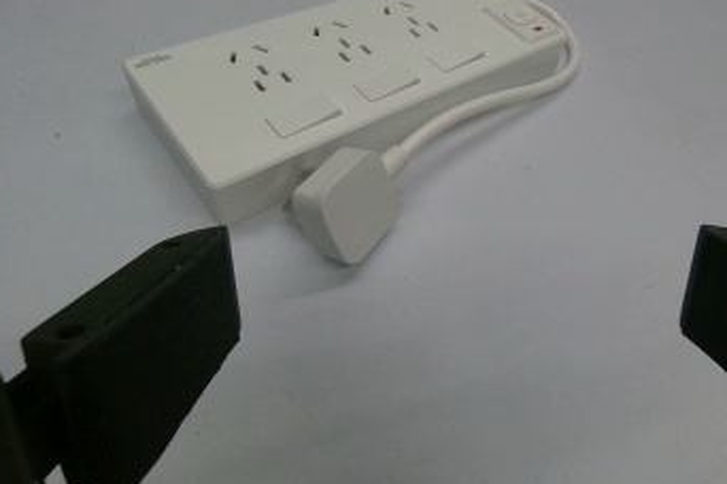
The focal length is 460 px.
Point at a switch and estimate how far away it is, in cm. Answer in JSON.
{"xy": [317, 109], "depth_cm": 19.6}
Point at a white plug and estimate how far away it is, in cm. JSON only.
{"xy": [345, 198], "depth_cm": 16.6}
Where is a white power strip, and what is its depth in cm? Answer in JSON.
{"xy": [328, 79], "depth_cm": 21.0}
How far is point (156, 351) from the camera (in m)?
0.067
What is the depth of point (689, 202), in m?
0.234
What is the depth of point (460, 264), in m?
0.194
